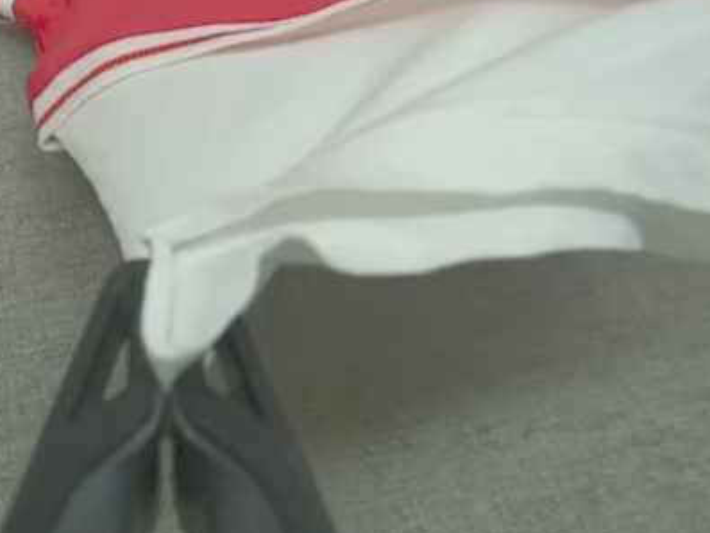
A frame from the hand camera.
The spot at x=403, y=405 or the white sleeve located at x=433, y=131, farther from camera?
The spot at x=403, y=405
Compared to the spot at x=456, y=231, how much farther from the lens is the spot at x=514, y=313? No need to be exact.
7 centimeters
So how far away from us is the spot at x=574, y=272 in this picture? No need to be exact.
21 centimeters
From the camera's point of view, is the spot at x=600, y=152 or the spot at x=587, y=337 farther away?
The spot at x=587, y=337
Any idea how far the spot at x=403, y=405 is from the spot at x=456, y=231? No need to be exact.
7 centimeters
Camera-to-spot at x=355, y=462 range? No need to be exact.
18 centimeters
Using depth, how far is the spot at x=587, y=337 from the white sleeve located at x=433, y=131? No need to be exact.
9 centimeters
